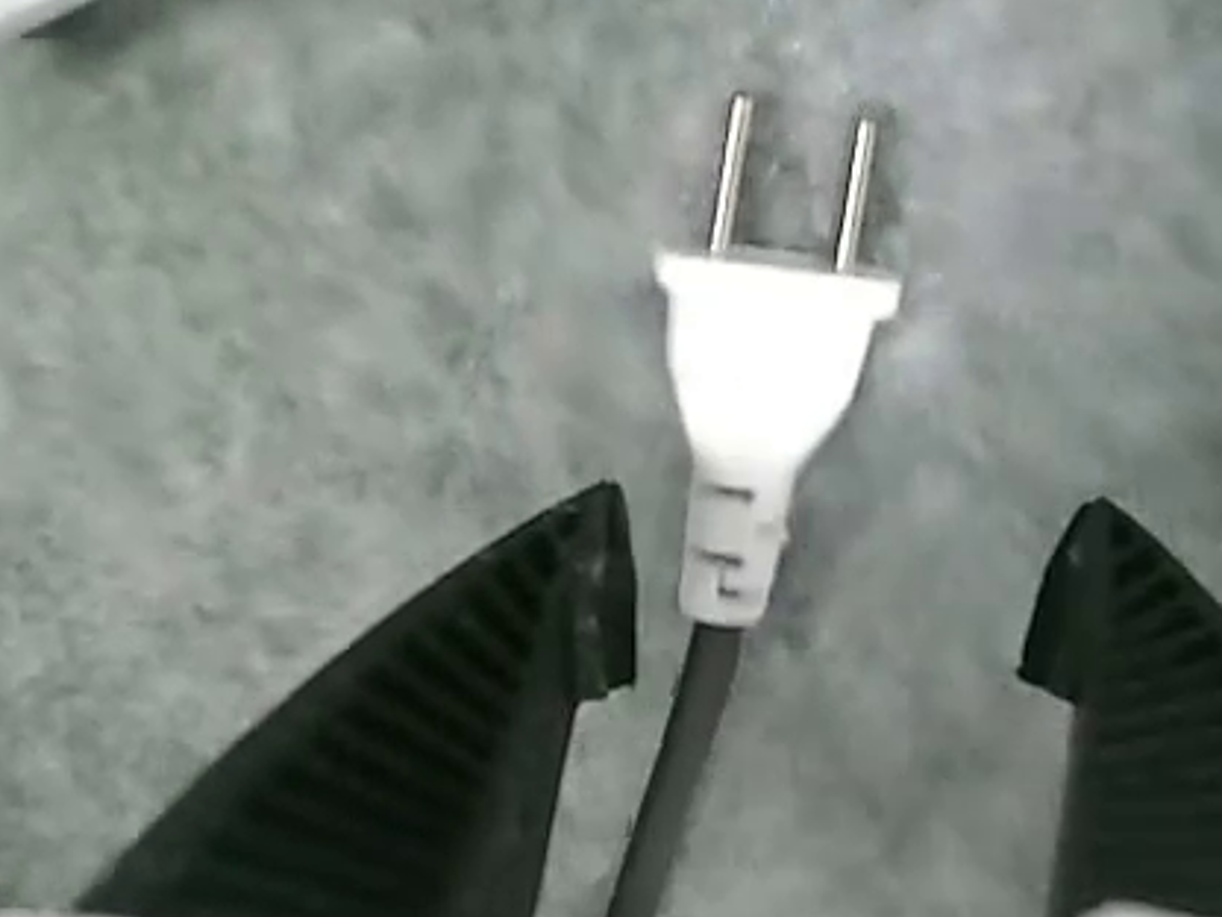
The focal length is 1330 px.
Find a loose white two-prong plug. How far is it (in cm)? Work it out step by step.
Position in the image: (765, 360)
Edges: (667, 320), (850, 400)
Size in the image = √((850 - 667)² + (400 - 320)²) = 200 px
True size ≈ 2.2 cm
Depth = focal length × true size / size in the image = 1330 × 2.2 / 200 = 14.6 cm
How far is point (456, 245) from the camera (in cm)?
14.0
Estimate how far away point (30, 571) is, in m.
0.144
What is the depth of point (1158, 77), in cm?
14.6
